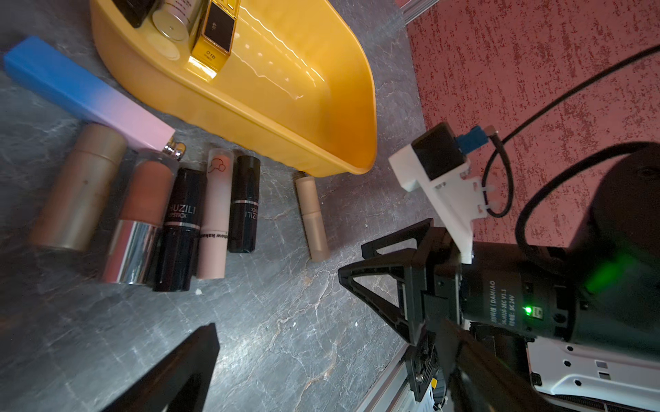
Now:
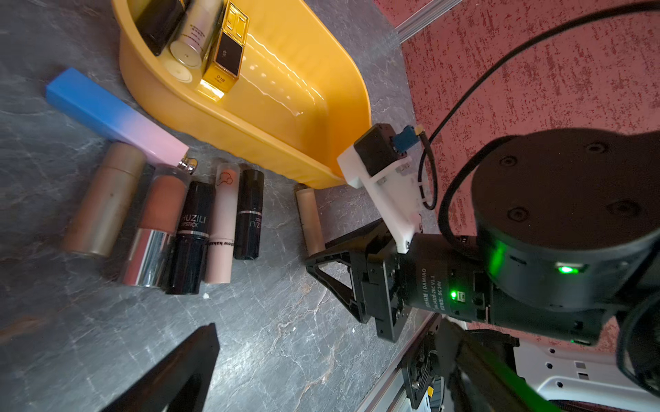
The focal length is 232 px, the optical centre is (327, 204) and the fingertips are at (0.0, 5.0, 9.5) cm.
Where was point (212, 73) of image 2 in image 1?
[201, 48]
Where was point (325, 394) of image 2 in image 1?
[327, 390]
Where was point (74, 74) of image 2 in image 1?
[38, 44]
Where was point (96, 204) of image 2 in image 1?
[68, 192]
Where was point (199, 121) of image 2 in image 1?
[188, 102]
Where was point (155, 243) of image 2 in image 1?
[138, 236]
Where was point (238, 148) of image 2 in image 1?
[232, 133]
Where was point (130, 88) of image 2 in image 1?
[107, 63]
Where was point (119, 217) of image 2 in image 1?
[96, 207]
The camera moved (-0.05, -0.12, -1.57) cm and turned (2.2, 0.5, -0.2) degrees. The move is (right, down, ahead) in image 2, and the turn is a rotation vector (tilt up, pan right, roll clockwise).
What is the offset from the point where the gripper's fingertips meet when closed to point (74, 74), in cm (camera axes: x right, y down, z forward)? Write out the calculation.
Same point in image 1: (38, 44)
Lens distortion: small
Corrected for the turn = (38, 44) rotated by (-2.2, -0.5, 0.2) degrees = (41, 54)
Disparity in x = 41 - 74 = -33 px
Pixels from centre = 41 - 327 = -286 px
Depth = (focal length · move right - pixels from centre · move ahead) / disparity = (232 · (-0.05) - (-286) · (-1.57)) / (-33) = (-11.6 - 449.02) / (-33) = -460.62 / (-33) = 14.0 cm
Right of the camera ≈ -15.4 cm
Down from the camera ≈ -7.4 cm
From the fingertips = (right, down, depth) - fingertips = (-15.4, -7.4, 14.0) - (0.0, 5.0, 9.5) = (-15.4, -12.4, 4.5) cm
Between the fingers? no
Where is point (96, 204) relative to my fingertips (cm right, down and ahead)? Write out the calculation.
Same point in image 1: (68, 192)
Lens distortion: small
Corrected for the turn = (68, 192) rotated by (-2.2, -0.5, 0.2) degrees = (64, 200)
Disparity in x = 64 - 96 = -32 px
Pixels from centre = 64 - 327 = -263 px
Depth = (focal length · move right - pixels from centre · move ahead) / disparity = (232 · (-0.05) - (-263) · (-1.57)) / (-32) = (-11.6 - 412.91) / (-32) = -424.51 / (-32) = 13.3 cm
Right of the camera = (x - centre x) · depth / focal length = (96 - 327) · 13.3 / 232 = -13.2 cm
Down from the camera = (y - centre y) · depth / focal length = (204 - 204) · 13.3 / 232 = 0.0 cm
From the fingertips = (right, down, depth) - fingertips = (-13.2, 0.0, 13.3) - (0.0, 5.0, 9.5) = (-13.2, -5.0, 3.8) cm
Between the fingers? no
